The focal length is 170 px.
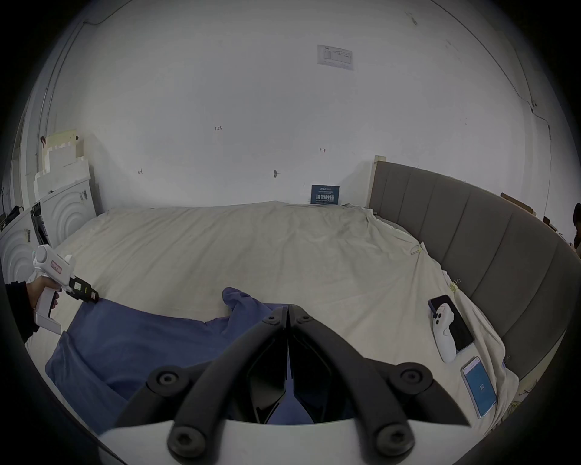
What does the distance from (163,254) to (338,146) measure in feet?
3.342

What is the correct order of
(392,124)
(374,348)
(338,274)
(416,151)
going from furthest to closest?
(416,151)
(392,124)
(338,274)
(374,348)

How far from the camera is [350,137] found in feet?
2.915

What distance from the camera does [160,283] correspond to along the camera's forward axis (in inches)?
14.23

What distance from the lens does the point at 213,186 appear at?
38.18 inches

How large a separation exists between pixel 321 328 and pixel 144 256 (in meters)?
0.632

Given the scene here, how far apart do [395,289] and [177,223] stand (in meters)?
0.892

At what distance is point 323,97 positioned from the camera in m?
0.777

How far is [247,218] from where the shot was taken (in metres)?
0.766

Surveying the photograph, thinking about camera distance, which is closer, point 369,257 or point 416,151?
point 369,257

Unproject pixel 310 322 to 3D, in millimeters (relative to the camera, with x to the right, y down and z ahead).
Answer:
(10, 47, 82)

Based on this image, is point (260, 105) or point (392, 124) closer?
point (260, 105)

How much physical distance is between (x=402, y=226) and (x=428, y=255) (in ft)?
0.655

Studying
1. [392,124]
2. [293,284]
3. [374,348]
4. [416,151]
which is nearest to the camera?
[374,348]

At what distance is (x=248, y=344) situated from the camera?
0.208ft

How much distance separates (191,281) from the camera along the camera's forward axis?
38.8 cm

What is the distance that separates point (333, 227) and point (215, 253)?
46.2cm

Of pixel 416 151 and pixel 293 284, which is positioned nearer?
pixel 293 284

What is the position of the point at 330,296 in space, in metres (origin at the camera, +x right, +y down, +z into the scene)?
(0.093, 0.146, 0.374)

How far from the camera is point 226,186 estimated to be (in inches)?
38.41

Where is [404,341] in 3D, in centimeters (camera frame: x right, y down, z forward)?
(22.7, 21.6, 25.0)

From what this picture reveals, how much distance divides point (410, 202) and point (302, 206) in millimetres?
556

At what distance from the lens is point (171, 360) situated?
0.201m
